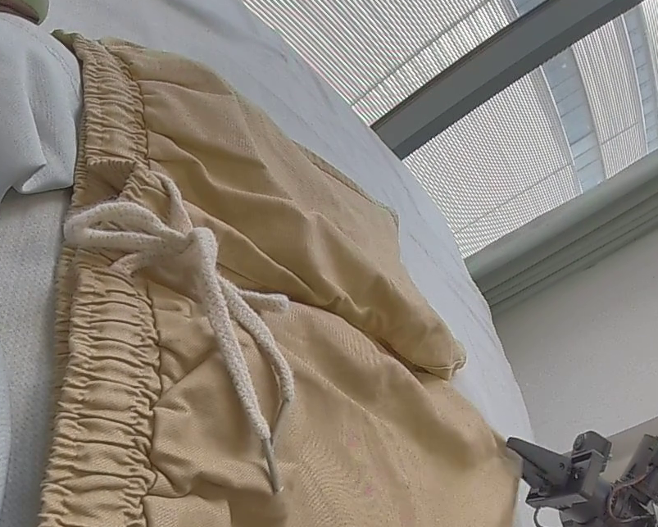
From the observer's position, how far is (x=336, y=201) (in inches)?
15.93

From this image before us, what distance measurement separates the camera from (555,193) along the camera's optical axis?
180.2cm

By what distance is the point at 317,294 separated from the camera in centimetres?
25.1

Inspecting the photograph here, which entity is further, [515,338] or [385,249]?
[515,338]

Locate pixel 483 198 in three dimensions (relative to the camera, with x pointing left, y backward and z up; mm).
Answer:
(-634, -1811, 278)

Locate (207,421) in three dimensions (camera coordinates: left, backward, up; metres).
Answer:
(0.038, -0.125, -0.050)

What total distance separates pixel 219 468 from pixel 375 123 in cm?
153.2

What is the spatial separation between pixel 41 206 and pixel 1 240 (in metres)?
0.025

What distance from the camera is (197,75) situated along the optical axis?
9.17 inches

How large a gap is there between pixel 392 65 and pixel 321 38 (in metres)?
0.249

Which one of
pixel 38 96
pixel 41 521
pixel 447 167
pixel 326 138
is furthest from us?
pixel 447 167

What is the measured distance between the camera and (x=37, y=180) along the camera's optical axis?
13.4 cm

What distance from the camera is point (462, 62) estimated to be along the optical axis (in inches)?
56.27

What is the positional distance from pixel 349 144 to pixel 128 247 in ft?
2.154

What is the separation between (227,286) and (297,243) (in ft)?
0.231

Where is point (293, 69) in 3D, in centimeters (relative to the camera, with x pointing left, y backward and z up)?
(4.9, -78.0, 35.5)

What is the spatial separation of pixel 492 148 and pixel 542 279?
71.6 cm

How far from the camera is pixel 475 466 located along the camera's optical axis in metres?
0.372

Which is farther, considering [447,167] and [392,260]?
[447,167]

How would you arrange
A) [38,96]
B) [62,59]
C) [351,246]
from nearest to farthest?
[38,96] → [62,59] → [351,246]

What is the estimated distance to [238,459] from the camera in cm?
12.7

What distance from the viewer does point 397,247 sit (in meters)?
0.539

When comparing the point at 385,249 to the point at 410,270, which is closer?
the point at 385,249
